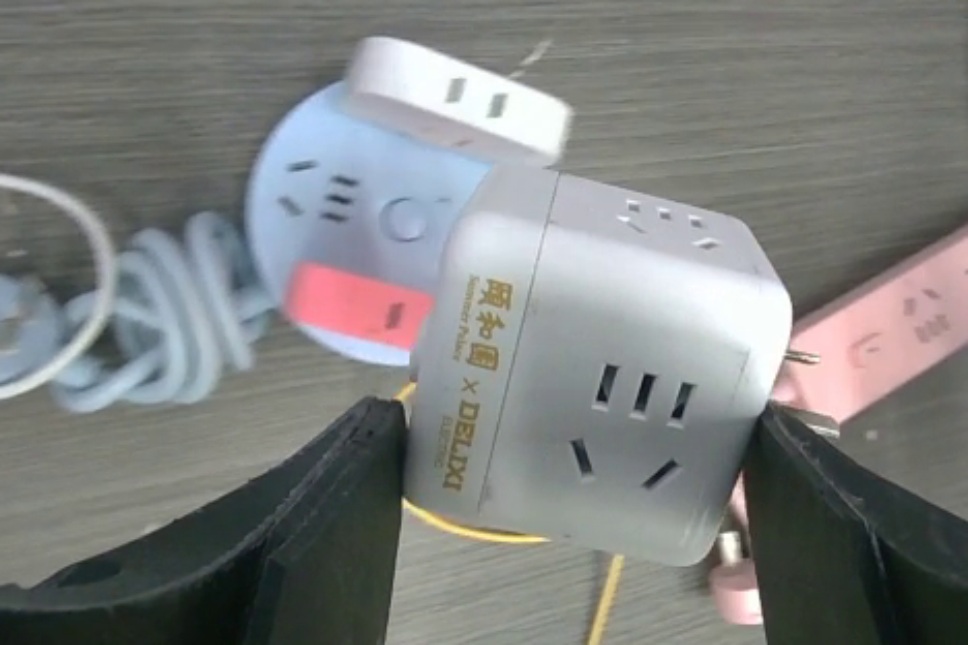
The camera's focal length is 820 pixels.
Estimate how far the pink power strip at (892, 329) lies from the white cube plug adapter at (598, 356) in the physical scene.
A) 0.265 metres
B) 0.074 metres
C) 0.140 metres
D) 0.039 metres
A) 0.265 metres
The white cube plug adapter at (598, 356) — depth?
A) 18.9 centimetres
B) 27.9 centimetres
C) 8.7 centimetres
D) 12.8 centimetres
D) 12.8 centimetres
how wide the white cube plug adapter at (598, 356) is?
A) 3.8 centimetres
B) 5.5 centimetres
B) 5.5 centimetres
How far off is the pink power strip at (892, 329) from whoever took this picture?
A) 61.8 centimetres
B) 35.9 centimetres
B) 35.9 centimetres
